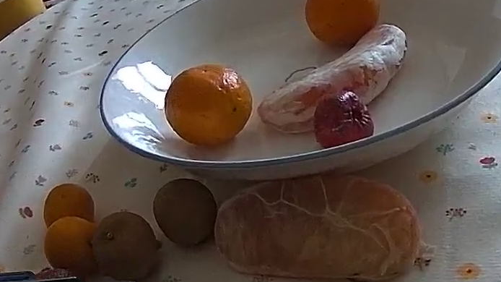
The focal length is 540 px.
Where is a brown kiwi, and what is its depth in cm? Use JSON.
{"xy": [125, 246], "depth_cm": 19.3}
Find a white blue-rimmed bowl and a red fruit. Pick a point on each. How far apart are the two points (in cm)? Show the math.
White blue-rimmed bowl: pixel (458, 20), depth ≈ 26.8 cm
Red fruit: pixel (342, 118), depth ≈ 21.6 cm
Difference in the image plane ≈ 8.4 cm
Depth difference = 26.8 − 21.6 = 5.2 cm
Total distance = √(difference in the image plane² + depth difference²) = √(8.4² + 5.2²) = 9.9 cm
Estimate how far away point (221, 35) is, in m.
0.323
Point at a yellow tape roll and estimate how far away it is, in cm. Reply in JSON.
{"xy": [1, 14], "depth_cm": 51.7}
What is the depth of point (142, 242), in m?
0.196
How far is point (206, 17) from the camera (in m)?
0.325
